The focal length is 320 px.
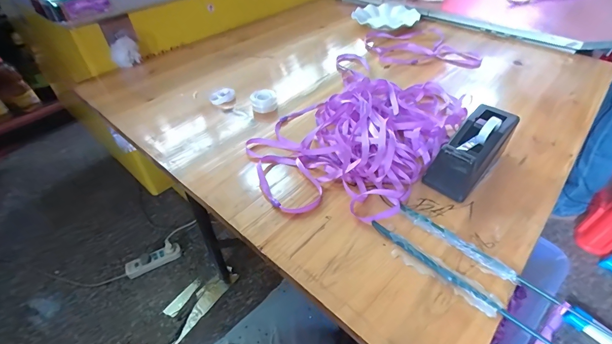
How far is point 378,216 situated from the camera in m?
0.396

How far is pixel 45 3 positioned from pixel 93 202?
0.928 m

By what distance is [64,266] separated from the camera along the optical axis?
3.804ft

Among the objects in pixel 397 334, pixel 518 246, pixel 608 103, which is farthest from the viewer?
pixel 608 103

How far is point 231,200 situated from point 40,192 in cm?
151.2

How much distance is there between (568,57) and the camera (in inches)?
29.30

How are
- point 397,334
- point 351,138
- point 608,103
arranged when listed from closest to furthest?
point 397,334 → point 351,138 → point 608,103

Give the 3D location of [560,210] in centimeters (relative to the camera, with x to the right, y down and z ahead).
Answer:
(97.9, 14.9, 123.5)

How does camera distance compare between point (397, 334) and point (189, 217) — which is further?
point (189, 217)

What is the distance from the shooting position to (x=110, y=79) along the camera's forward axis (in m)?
0.700

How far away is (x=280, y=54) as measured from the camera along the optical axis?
2.622 feet

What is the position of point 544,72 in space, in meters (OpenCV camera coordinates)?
(0.511, -0.213, 0.686)

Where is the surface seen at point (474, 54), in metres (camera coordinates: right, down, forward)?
(0.405, -0.282, 0.769)

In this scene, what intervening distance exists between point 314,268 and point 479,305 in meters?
0.173

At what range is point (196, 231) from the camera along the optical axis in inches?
49.97

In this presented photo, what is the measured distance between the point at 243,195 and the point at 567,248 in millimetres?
1319

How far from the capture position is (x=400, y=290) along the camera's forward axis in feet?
1.093

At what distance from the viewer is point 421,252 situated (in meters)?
0.363

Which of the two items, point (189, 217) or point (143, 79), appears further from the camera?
point (189, 217)

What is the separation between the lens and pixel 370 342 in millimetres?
302

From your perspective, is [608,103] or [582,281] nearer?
[608,103]

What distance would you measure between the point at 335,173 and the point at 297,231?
0.337 feet

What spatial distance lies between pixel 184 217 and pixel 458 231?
1.168 meters
